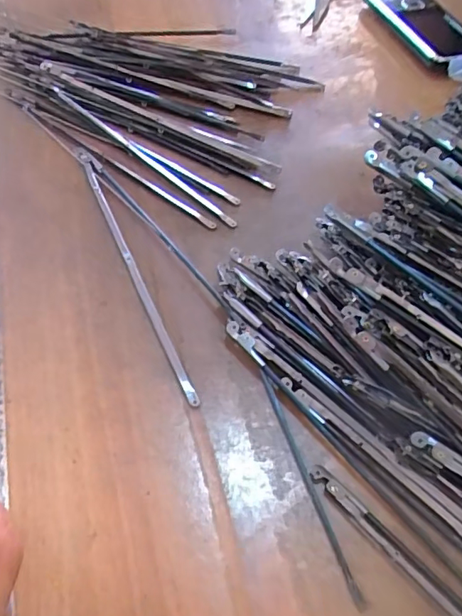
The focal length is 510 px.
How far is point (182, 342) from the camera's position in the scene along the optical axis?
266 millimetres

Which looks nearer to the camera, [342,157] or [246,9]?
[342,157]

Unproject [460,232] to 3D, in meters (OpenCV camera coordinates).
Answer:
(0.108, -0.036, 0.241)

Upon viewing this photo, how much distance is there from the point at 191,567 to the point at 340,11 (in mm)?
470

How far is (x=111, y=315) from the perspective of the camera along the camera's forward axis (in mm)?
271

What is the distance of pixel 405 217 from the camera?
0.248 m

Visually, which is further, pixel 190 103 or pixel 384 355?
pixel 190 103

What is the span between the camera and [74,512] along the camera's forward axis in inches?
8.60

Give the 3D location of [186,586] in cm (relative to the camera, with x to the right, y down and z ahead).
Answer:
(-1.7, 10.9, 20.7)

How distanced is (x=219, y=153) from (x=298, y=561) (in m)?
0.243

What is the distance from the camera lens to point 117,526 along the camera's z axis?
21.7 cm

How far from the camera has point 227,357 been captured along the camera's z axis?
0.263 m

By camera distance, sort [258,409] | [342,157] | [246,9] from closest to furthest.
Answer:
[258,409]
[342,157]
[246,9]

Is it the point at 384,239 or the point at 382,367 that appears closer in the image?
the point at 382,367

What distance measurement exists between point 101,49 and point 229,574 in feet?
1.193

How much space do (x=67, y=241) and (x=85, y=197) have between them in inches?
1.30

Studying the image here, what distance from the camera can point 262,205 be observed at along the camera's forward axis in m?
0.321

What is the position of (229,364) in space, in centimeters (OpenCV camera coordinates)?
(-0.1, 2.8, 26.1)

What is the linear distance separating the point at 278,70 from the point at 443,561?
34.1 centimetres

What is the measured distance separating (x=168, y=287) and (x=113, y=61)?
20.9cm

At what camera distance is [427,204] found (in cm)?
24.7

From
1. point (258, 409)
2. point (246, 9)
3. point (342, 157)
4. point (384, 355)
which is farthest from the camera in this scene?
point (246, 9)

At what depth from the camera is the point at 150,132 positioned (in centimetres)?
34.5
